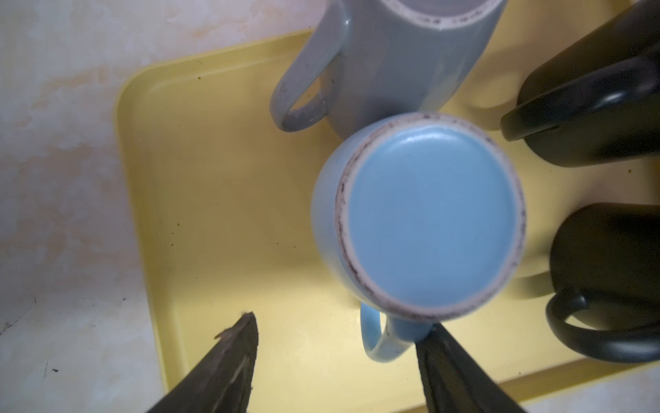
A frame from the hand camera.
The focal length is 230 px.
<question>Would the centre of the photo get closer to the yellow tray at column 214, row 179 if the yellow tray at column 214, row 179 were nudged slightly leftward?
Options: no | yes</question>
<answer>no</answer>
<question>Would a line sliding down from the top of the photo reach the blue mug at column 421, row 218 before the grey mug at column 386, row 64?
Options: no | yes</question>
<answer>no</answer>
